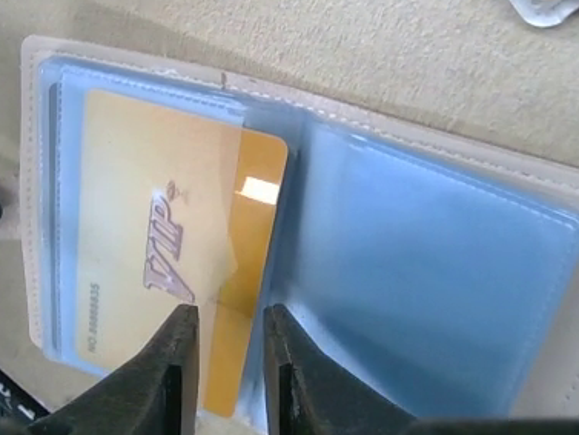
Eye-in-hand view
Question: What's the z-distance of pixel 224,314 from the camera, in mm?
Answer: It's about 157 mm away.

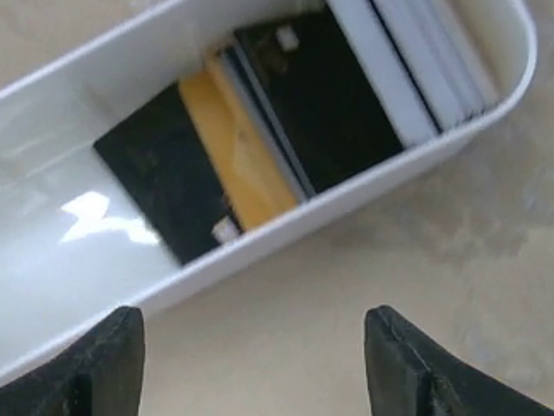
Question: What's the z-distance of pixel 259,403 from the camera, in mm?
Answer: It's about 320 mm away.

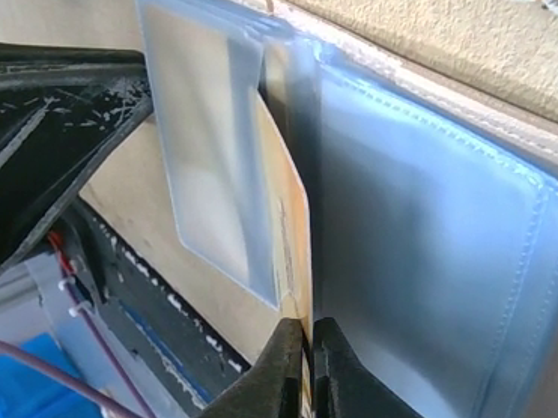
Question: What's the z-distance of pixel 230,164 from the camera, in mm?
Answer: It's about 170 mm away.

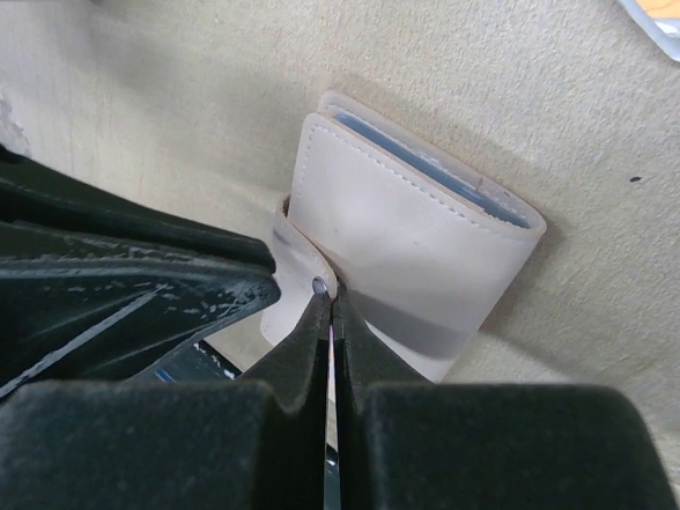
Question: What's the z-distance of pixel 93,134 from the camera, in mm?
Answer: It's about 270 mm away.

